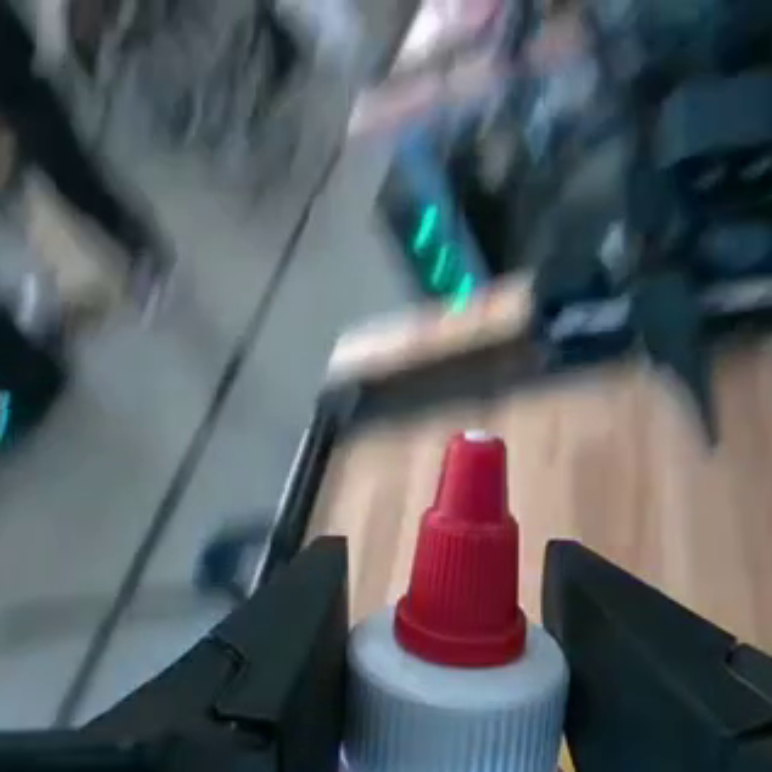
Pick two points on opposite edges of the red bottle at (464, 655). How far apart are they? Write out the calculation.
Actual size ≈ 2.4 cm
Edge pixels: (349, 655), (561, 655)
Apparent size = 561 − 349 = 212 px
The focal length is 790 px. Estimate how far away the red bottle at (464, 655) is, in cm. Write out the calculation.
Distance from the camera = focal length × actual size ÷ apparent size = 790 × 2.4 ÷ 212 = 8.9 cm
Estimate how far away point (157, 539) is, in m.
2.478
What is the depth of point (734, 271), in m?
0.345
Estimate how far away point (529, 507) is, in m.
0.627
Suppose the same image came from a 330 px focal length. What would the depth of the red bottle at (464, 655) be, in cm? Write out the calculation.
Distance from the camera = focal length × actual size ÷ apparent size = 330 × 2.4 ÷ 212 = 3.7 cm
